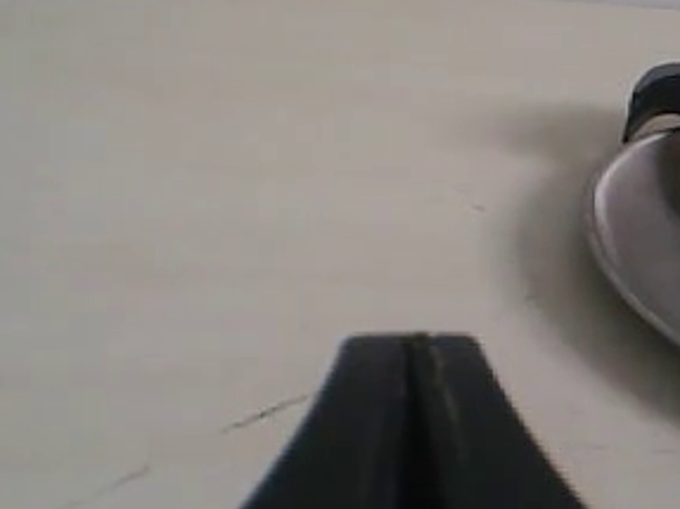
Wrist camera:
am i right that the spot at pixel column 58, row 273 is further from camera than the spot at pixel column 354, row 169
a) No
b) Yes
a

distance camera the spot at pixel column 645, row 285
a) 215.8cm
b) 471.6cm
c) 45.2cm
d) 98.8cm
c

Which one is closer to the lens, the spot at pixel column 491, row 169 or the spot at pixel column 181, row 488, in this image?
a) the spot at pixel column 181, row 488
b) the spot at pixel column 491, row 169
a

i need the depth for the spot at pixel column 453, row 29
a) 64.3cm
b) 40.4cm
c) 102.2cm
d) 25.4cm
a

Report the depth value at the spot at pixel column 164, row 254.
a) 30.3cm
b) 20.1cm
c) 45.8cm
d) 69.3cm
c

